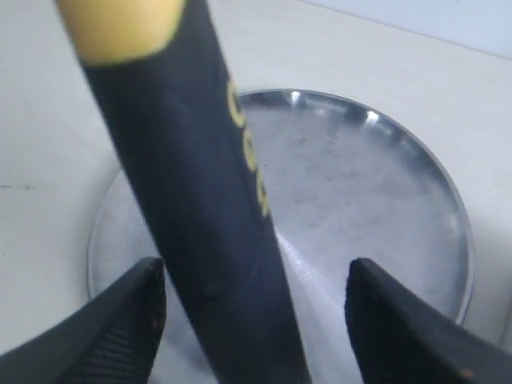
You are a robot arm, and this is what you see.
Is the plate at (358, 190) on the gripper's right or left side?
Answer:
right
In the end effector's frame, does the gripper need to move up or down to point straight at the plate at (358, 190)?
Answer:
Down
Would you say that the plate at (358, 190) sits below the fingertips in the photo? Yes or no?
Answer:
No
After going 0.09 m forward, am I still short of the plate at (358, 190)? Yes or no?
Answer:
Yes
